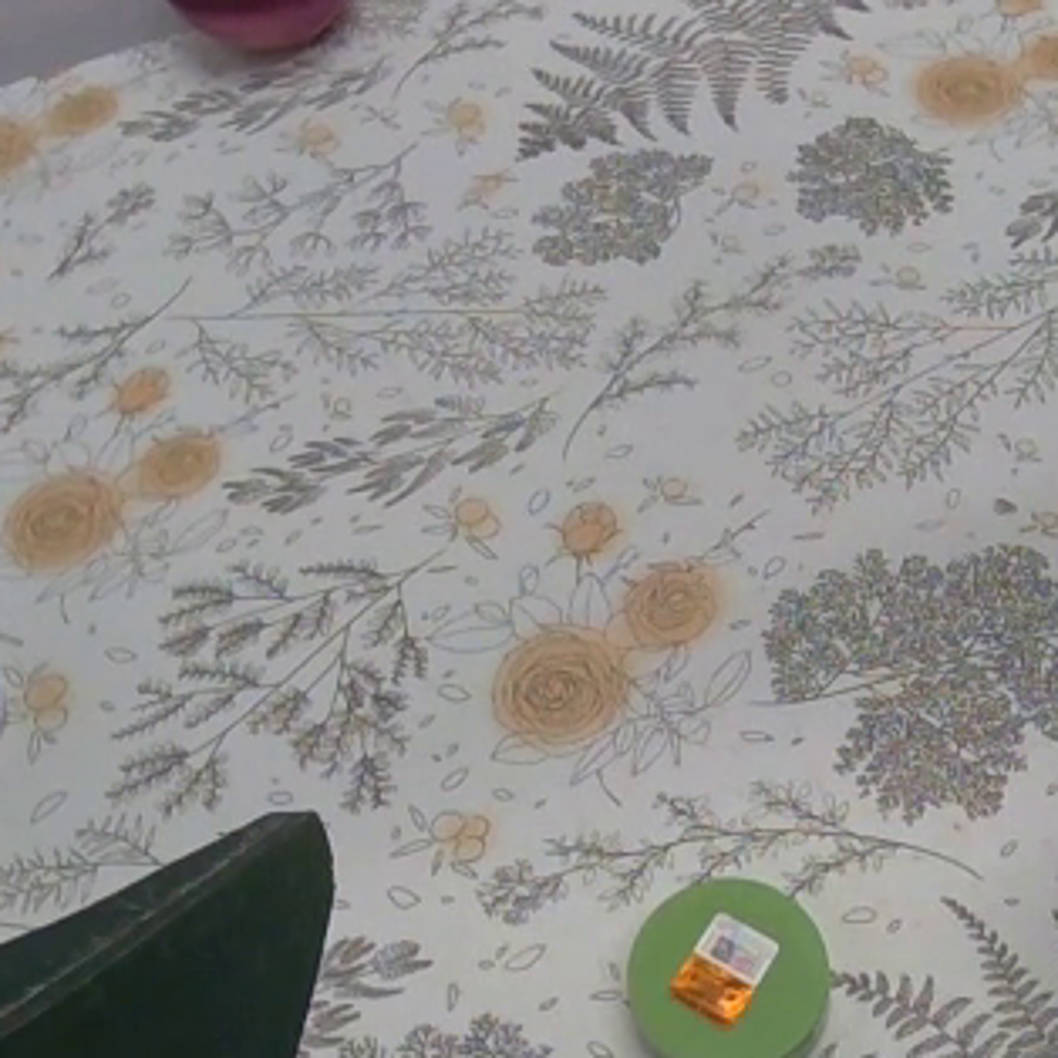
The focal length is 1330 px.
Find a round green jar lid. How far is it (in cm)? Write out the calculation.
Location: (739, 1052)
Opposite edges: (628, 983), (827, 983)
Apparent size = 827 - 628 = 199 px
Physical size: about 4.8 cm
Depth = focal length * physical size / apparent size = 1330 * 4.8 / 199 = 32.1 cm
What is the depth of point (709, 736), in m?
0.37
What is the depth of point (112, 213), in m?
0.50
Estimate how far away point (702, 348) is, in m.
0.44
